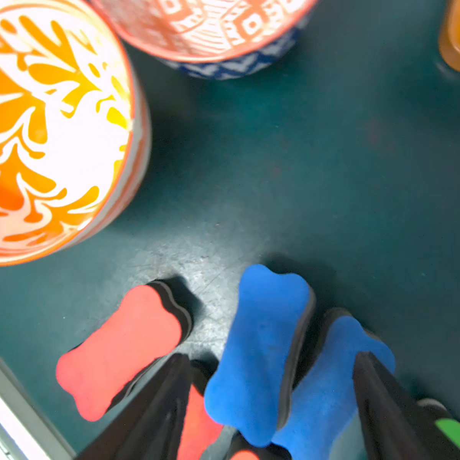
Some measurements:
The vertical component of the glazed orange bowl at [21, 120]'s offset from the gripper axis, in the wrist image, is 0.073 metres up.
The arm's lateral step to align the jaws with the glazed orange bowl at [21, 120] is 0.138 metres to the left.
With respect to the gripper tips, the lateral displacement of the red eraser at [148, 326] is 0.067 metres to the left.
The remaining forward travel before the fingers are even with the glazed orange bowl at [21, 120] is 0.088 metres.
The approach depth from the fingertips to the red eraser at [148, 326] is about 0.042 metres.
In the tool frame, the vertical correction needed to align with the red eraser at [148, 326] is 0.022 metres down.
